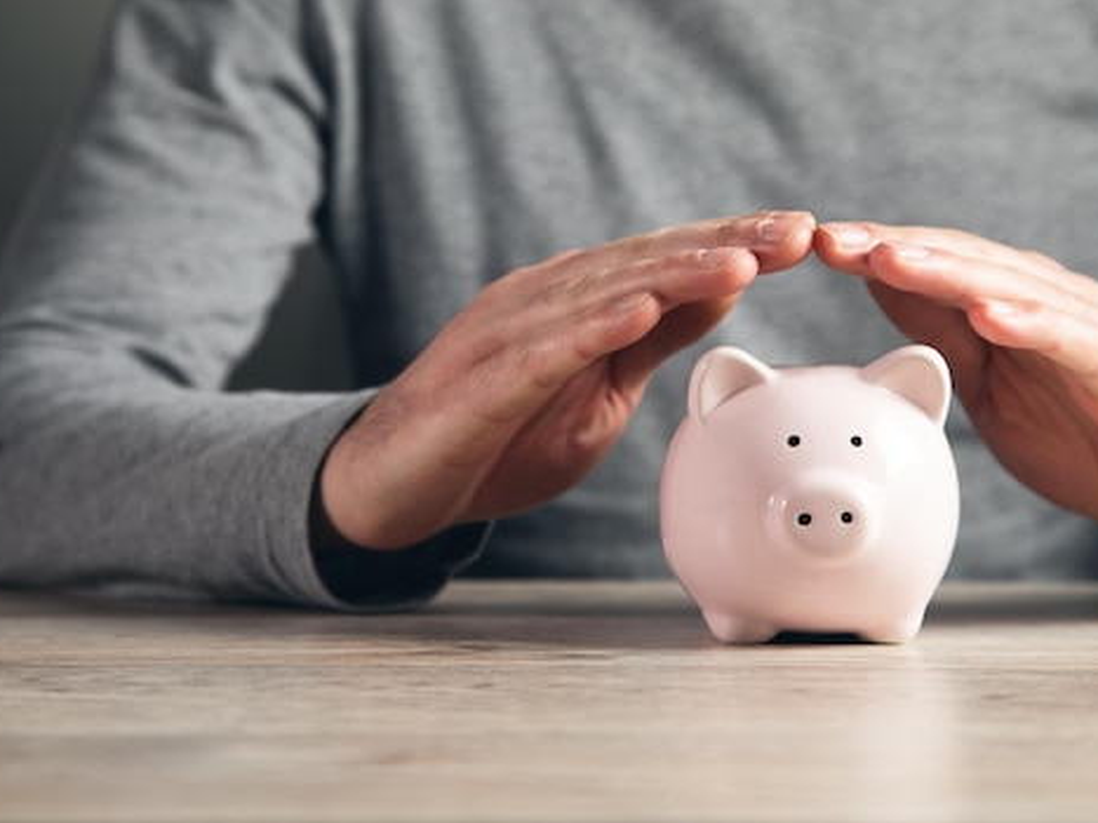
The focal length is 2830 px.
**Question:** What is the distance between the camera and the pink piggy bank?
[A] 32.8 inches [B] 19.4 inches
**Answer:** A

**Question:** ok so pixel [922, 520] and pixel [85, 440], which one is further away from the camera in this shot
[A] pixel [85, 440] [B] pixel [922, 520]
**Answer:** A

**Question:** How far back from the lens is pixel [501, 337]?
[A] 36.1 inches [B] 19.9 inches [C] 6.1 inches [D] 11.0 inches
**Answer:** A

**Question:** Find the depth of pixel [506, 379].
[A] 35.4 inches [B] 59.7 inches [C] 100.7 inches
**Answer:** A

**Question:** Taking depth into account, what's the distance between pixel [506, 379] and the pink piggy bank at [812, 494]?
[A] 9.6 inches [B] 4.6 inches [C] 42.5 inches [D] 20.2 inches
**Answer:** B

